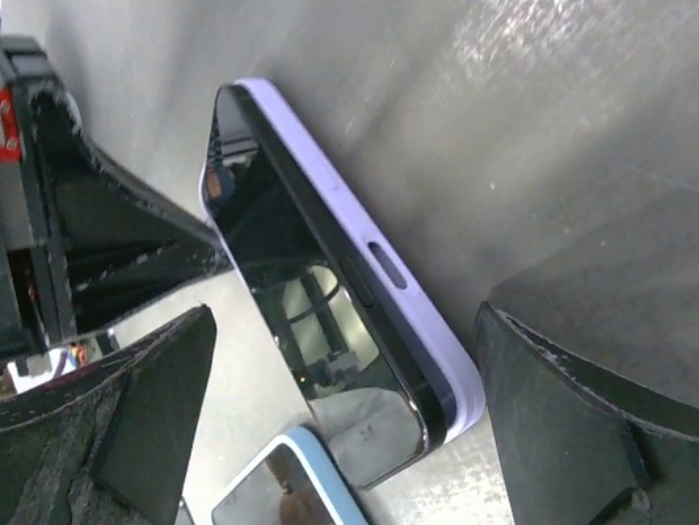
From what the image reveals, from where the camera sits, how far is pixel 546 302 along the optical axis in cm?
13.4

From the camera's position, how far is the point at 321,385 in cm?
17.8

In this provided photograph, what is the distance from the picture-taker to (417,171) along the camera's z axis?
0.154 meters

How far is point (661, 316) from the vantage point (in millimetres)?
114

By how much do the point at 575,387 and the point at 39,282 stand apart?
0.165 m

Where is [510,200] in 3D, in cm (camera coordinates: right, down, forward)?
(4.3, -1.6, 13.4)

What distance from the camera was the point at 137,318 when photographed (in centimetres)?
37.3

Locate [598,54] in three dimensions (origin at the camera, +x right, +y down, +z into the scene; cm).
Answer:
(5.5, -4.6, 10.9)

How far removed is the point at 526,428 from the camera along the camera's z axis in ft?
0.348

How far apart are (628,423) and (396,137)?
108 mm

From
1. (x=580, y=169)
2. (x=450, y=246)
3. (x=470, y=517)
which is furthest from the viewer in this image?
(x=470, y=517)

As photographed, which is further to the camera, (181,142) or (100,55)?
(100,55)

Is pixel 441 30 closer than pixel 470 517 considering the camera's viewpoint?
Yes

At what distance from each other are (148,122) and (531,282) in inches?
9.06

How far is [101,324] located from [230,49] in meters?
0.123

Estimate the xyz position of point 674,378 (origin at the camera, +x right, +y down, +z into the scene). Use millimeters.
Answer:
(74, 26, 115)

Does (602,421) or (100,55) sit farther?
(100,55)

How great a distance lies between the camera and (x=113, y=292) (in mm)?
208

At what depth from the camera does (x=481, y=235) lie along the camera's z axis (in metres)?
0.143

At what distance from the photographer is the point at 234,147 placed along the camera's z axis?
0.189 meters

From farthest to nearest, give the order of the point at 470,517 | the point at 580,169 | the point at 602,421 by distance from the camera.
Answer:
the point at 470,517 → the point at 580,169 → the point at 602,421

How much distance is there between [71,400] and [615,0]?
128mm

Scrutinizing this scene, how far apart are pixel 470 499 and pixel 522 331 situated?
0.268 ft
